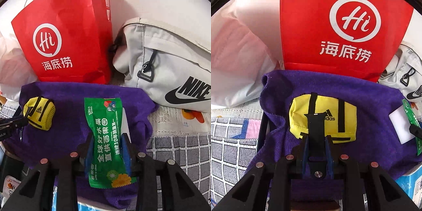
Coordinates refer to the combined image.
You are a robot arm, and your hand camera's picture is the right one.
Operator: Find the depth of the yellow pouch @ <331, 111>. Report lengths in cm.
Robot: That's 15.7 centimetres.
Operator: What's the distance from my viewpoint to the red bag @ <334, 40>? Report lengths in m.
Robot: That's 0.136 metres.
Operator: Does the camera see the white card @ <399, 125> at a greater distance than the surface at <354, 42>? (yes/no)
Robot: yes
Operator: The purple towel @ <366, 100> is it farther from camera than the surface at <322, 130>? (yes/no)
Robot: yes
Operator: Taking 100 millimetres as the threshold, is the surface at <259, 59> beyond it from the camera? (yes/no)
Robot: yes
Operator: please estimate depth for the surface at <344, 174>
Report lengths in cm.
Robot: 5.9 centimetres or so.
